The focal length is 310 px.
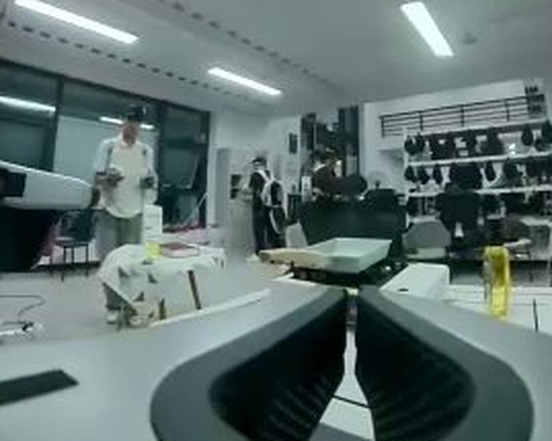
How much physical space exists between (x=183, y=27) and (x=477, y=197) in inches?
160.59

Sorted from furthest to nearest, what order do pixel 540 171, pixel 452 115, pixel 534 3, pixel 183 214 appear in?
pixel 183 214, pixel 452 115, pixel 540 171, pixel 534 3

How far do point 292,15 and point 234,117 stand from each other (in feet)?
7.853

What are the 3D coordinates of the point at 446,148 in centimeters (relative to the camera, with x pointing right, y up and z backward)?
(222.9, 88.7, -361.4)

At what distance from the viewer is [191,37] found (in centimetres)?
350.2

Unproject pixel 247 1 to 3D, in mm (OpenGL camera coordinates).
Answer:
(-418, 2260, -2816)

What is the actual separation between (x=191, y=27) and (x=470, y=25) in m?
3.340

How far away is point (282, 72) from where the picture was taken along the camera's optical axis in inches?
171.89

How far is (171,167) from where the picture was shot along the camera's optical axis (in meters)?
5.436

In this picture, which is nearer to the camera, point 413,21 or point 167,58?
point 413,21

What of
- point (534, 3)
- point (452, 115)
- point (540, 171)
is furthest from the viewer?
point (452, 115)

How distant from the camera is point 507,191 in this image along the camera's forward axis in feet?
10.573

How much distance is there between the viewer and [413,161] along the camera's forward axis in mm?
3876

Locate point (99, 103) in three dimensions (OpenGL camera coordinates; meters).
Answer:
(-3.015, 1.762, -4.854)

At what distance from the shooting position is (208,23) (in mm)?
3336

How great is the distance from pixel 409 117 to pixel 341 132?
1.111m

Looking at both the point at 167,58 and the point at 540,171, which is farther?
the point at 167,58

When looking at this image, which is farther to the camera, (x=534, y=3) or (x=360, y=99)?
(x=360, y=99)

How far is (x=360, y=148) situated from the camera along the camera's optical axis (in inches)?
179.53

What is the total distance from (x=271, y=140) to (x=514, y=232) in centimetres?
401.5

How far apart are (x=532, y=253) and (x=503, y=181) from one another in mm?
979

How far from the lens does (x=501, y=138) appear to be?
10.600ft

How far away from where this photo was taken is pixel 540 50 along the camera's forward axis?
9.104ft
